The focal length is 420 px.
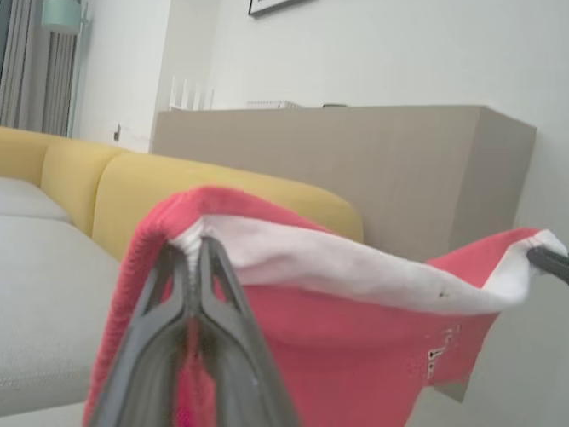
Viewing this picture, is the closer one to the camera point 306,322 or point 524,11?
point 306,322

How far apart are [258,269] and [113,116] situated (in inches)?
95.92

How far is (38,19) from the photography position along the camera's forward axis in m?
2.91

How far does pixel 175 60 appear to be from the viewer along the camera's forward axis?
75.80 inches

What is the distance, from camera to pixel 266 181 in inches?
35.87

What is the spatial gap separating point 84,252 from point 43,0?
289.8 cm

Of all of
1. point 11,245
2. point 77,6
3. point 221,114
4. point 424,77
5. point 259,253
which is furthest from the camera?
point 77,6

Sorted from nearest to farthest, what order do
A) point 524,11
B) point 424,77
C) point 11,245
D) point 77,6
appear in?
point 11,245, point 524,11, point 424,77, point 77,6

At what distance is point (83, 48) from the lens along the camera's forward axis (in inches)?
115.96

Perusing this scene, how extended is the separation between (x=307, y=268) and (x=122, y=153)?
1.51 metres

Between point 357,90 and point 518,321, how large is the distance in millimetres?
783

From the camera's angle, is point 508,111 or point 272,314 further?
point 508,111

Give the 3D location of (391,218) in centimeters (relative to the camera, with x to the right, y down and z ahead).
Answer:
(21.4, 1.0, 94.5)

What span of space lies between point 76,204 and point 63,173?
0.30 m

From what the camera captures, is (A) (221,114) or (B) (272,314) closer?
(B) (272,314)

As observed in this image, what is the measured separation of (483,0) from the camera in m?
1.16

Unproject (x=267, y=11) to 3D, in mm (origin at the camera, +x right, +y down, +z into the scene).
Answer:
(-67, -860, 1759)

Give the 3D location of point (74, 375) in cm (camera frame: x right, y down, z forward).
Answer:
(-32.0, 25.4, 60.7)

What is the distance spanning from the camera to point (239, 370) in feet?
0.23

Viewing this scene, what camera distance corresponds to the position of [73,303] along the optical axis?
75.9 centimetres

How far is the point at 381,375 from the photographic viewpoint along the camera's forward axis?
0.677ft

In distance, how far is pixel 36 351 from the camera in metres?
0.59

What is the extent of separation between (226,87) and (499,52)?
1.17m
